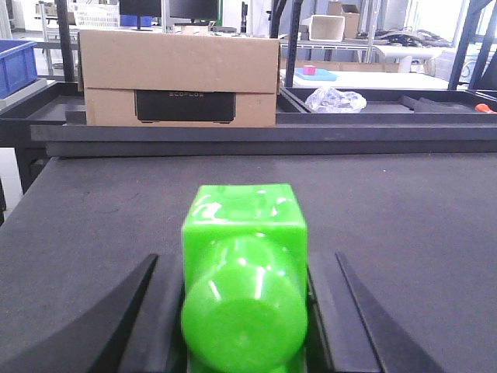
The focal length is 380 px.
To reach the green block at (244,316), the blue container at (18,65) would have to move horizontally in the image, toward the right.
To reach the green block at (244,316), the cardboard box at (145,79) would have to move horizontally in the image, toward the right.
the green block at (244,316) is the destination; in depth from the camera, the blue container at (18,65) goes closer
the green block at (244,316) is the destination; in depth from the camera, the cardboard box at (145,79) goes closer
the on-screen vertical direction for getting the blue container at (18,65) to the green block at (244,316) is down
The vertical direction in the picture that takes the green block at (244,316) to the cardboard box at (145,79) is up.
